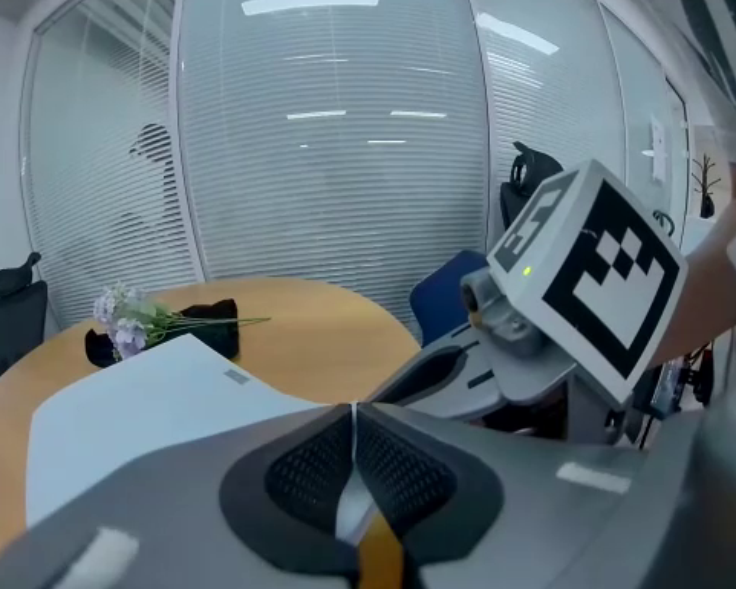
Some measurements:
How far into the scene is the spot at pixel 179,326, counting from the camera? 33.5 cm
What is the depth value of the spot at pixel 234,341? 33.9 cm
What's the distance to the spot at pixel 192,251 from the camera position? 66.8 cm
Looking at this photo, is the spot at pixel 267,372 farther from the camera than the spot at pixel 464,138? no
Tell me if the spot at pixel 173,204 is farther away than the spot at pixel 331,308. yes
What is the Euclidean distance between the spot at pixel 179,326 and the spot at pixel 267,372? 20.5 cm
